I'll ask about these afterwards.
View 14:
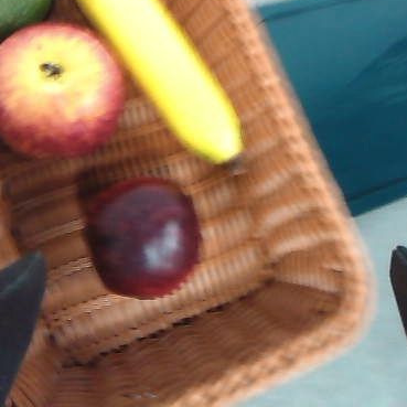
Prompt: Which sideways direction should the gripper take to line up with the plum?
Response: left

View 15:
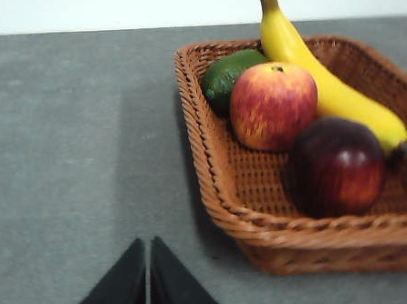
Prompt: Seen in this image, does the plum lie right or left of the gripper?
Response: right

